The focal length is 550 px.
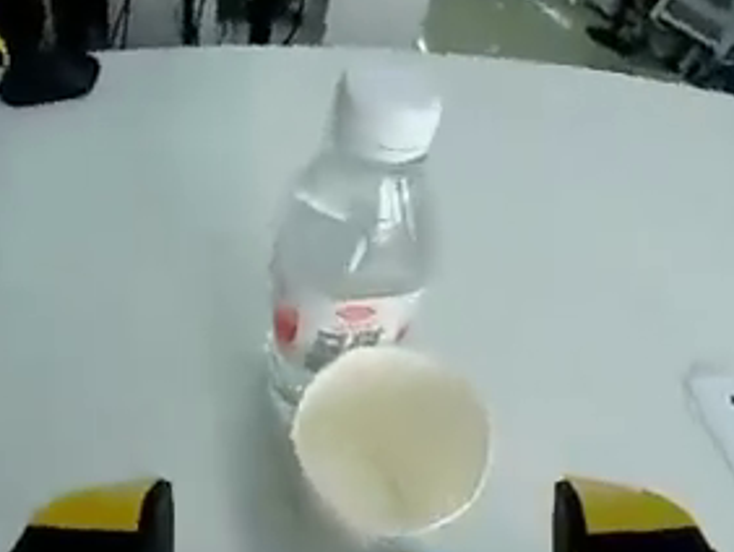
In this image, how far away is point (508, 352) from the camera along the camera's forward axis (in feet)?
1.089

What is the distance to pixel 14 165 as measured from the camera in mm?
362

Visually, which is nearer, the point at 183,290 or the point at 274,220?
the point at 183,290

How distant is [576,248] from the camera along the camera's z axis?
1.357ft

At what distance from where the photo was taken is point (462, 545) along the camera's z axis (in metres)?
0.243

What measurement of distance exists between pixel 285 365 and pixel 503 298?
18.2 cm

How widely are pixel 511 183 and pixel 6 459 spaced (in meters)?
0.421

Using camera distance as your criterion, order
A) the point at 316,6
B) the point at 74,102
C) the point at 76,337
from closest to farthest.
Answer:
1. the point at 76,337
2. the point at 74,102
3. the point at 316,6

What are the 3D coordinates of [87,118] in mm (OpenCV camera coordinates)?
(-241, -134, 417)

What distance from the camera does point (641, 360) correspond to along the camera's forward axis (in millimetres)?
345

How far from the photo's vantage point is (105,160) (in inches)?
15.14

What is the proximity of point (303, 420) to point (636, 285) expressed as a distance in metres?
0.312

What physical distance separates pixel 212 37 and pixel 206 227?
1.567 metres

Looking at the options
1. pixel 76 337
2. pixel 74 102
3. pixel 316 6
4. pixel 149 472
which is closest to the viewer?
pixel 149 472

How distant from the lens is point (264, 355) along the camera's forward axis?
0.985 ft

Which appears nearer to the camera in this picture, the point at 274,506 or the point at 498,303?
the point at 274,506

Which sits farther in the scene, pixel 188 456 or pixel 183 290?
pixel 183 290

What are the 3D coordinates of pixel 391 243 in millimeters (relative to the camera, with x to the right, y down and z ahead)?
(9, -11, 188)

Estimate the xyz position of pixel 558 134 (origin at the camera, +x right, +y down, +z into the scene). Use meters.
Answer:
(0.202, -0.147, 0.541)

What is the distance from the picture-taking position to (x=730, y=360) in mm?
360

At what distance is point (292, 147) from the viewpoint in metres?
0.435

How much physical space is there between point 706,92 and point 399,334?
2.866 ft

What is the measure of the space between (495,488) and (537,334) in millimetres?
115
